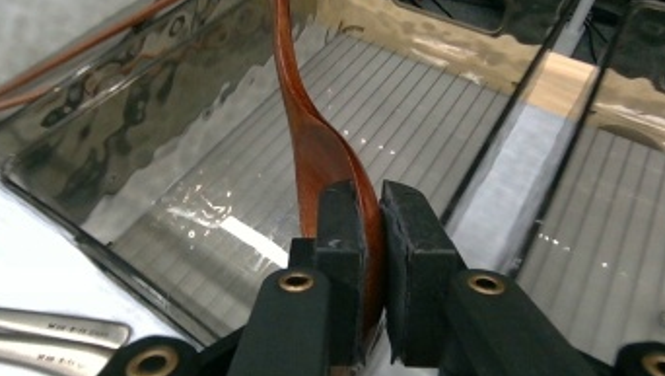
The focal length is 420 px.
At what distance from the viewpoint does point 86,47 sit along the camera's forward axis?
0.326 metres

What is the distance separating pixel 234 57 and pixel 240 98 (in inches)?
1.23

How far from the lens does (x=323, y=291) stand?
0.219ft

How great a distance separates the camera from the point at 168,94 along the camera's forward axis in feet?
0.719

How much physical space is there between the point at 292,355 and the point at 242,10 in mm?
225

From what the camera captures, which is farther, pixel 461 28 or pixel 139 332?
pixel 461 28

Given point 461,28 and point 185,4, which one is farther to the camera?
point 461,28

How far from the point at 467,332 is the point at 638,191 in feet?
0.770

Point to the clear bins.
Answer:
[203,145]

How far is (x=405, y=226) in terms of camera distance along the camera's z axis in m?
0.081

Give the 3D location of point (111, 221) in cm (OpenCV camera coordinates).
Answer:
(-11.9, 1.8, 22.5)

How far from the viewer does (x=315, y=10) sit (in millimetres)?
314

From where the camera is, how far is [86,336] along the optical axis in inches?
7.53

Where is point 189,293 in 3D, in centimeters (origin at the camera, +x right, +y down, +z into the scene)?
(-7.1, 5.2, 20.9)

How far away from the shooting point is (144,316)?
0.659 feet

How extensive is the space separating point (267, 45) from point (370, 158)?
0.099 metres

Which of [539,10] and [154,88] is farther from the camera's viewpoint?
[539,10]

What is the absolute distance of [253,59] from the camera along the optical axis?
0.870ft
